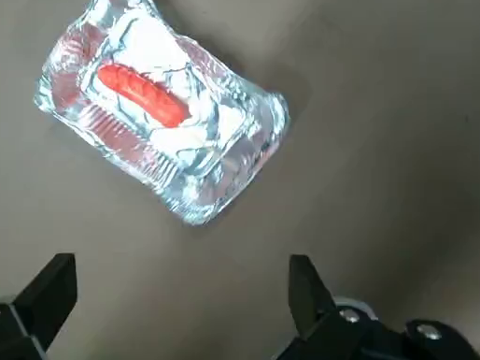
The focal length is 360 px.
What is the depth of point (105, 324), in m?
0.46
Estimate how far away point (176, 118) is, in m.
0.38
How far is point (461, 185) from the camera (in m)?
0.40
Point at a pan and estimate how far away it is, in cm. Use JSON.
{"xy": [212, 161], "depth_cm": 39.0}
